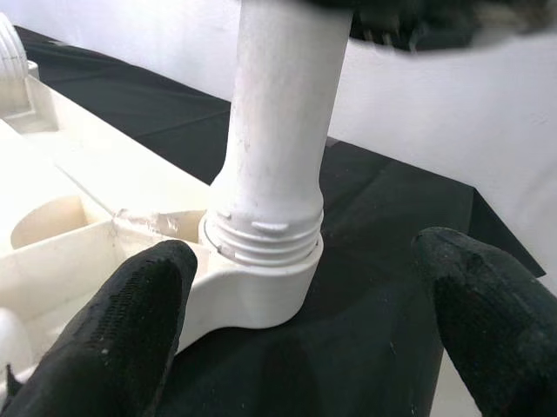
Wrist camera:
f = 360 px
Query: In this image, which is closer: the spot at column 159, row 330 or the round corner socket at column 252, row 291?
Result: The spot at column 159, row 330.
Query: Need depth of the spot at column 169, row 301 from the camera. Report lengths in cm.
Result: 7.9 centimeters.
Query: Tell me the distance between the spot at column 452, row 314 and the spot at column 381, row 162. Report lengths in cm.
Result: 34.1 centimeters.
